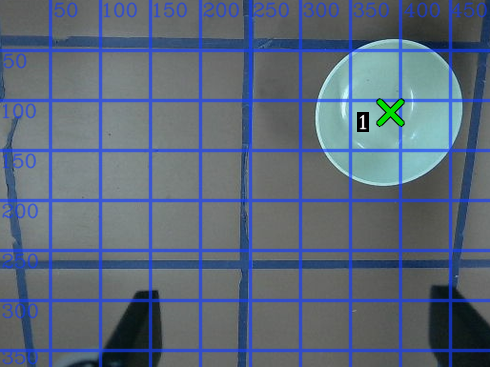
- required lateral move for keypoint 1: Right.
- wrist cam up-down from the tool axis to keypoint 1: 2.0 in up.
